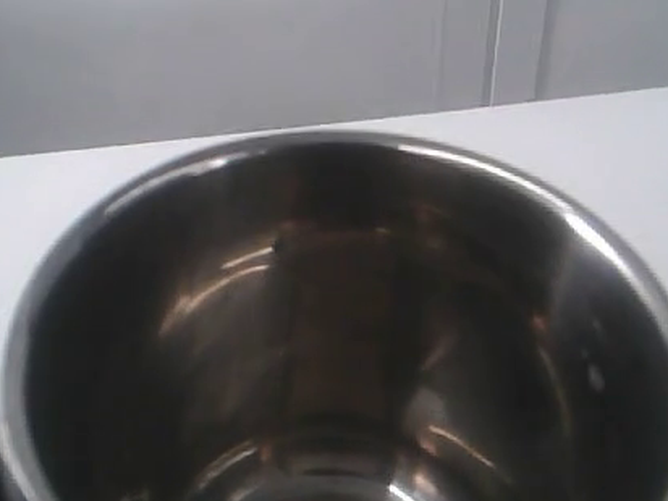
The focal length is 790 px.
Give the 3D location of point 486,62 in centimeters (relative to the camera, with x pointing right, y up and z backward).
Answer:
(18.7, 23.2, -97.7)

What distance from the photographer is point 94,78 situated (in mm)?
907

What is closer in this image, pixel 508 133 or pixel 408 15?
pixel 508 133

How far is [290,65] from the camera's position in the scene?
936mm

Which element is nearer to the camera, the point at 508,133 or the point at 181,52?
the point at 508,133

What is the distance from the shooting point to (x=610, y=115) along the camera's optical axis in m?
0.475

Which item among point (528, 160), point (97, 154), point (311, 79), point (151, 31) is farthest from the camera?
point (311, 79)

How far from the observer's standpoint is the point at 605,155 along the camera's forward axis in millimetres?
446

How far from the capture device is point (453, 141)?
464mm

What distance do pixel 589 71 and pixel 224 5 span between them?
464mm

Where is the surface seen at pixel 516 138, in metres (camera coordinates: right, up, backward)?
(0.106, 0.065, -0.463)

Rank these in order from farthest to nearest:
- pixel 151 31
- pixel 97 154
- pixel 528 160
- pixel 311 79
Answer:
pixel 311 79, pixel 151 31, pixel 97 154, pixel 528 160

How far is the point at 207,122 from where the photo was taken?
0.967 meters

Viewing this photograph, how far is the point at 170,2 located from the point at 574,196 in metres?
0.591

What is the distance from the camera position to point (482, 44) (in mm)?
960

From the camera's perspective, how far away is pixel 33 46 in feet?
2.856

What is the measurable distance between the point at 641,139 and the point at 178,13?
0.579 metres

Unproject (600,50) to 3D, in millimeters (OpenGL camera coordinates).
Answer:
(329, 247, -986)

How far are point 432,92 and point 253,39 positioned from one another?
0.238 metres

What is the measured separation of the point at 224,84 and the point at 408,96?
230mm

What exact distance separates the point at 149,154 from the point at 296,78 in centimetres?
50.2

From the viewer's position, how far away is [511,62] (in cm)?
98.2
